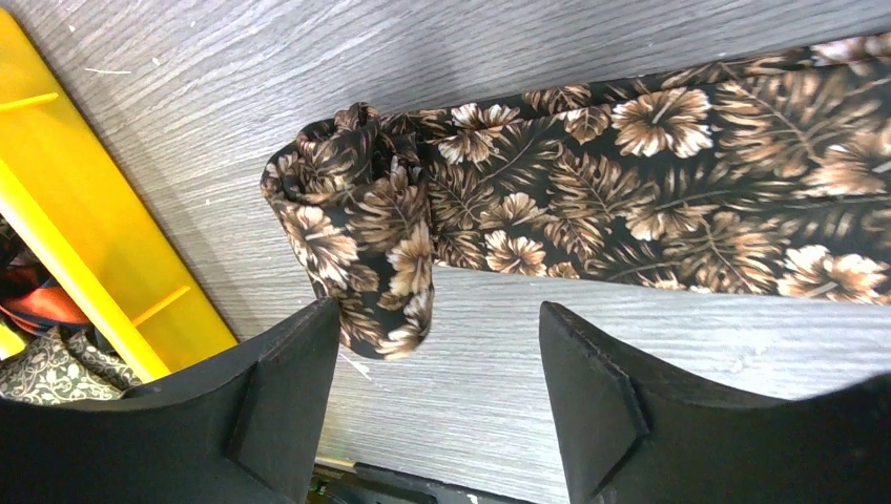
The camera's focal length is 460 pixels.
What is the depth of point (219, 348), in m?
0.30
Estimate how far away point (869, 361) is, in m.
0.14
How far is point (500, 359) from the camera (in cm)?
21.5
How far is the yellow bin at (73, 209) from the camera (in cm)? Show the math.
Actual size ≈ 6.2 cm
Edges: (24, 241), (121, 174)
Size in pixels = √((121 - 24)² + (241 - 174)²) = 118 px
Distance from the camera = focal length × actual size / size in pixels = 460 × 6.2 / 118 = 24.2 cm
